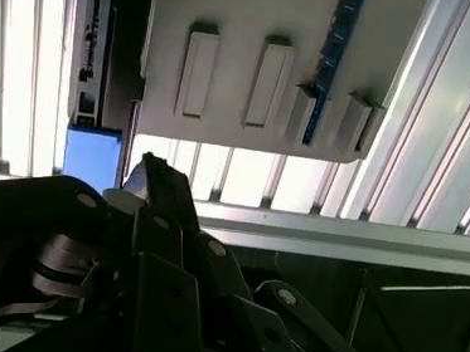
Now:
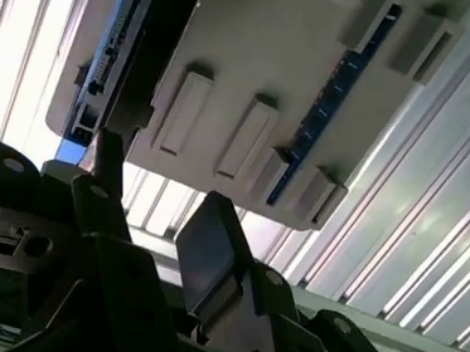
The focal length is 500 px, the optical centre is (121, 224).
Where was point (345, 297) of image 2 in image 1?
[414, 220]
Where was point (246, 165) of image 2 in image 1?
[273, 110]
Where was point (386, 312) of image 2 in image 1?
[464, 226]
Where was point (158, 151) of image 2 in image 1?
[181, 118]
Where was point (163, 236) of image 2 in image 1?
[208, 200]
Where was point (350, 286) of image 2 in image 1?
[417, 207]
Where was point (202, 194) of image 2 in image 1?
[237, 150]
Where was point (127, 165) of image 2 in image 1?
[157, 139]
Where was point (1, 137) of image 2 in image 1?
[32, 142]
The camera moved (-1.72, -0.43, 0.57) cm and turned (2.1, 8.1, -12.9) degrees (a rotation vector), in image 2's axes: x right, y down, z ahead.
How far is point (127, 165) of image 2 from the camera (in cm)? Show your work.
Match in image 1: (157, 139)
Lens distortion: small
Without the rotation = (157, 139) rotated by (-2.1, -8.1, 12.9) degrees = (103, 160)
Shift in x = 103 - 127 = -24 px
Pixels from centre = 103 - 121 = -18 px
Depth = (focal length * move right - pixels from centre * move ahead) / shift = (500 * (-1.72) - (-18) * 0.57) / (-24) = (-860 - (-10.26)) / (-24) = -849.74 / (-24) = 35.4 cm
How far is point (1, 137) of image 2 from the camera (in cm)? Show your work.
Match in image 1: (32, 142)
Lens distortion: small
Without the rotation = (32, 142) rotated by (-2.1, -8.1, 12.9) degrees = (-22, 132)
Shift in x = -22 - 1 = -23 px
Pixels from centre = -22 - 121 = -143 px
Depth = (focal length * move right - pixels from centre * move ahead) / shift = (500 * (-1.72) - (-143) * 0.57) / (-23) = (-860 - (-81.51)) / (-23) = -778.49 / (-23) = 33.8 cm
